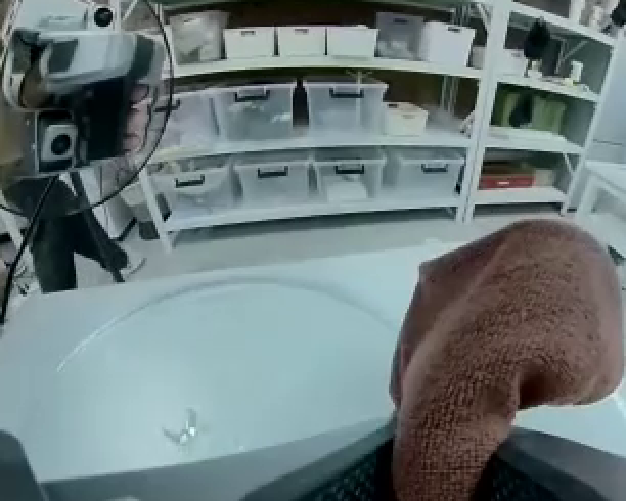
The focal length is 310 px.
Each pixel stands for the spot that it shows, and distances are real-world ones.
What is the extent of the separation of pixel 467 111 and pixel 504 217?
926 mm

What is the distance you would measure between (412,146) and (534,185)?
122.7cm

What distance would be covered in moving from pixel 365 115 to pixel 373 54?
351 mm

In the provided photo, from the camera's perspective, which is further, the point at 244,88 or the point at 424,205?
the point at 424,205

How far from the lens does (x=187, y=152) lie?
5.814ft

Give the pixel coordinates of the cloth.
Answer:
(502,324)

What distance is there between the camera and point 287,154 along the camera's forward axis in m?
1.892

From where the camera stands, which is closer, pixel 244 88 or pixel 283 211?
pixel 244 88

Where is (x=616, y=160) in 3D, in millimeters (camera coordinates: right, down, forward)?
(2492, -867, 1711)

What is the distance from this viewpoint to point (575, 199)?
1936 mm

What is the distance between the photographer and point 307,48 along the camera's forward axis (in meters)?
1.512

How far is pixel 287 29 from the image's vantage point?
145.6 centimetres

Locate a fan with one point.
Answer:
(74, 60)

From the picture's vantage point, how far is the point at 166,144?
5.873 ft

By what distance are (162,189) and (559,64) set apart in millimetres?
3038

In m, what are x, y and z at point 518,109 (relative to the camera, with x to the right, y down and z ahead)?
(1.238, -0.962, 1.578)

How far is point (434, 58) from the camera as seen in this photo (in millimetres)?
1488

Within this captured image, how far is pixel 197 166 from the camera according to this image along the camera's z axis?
1.910 metres
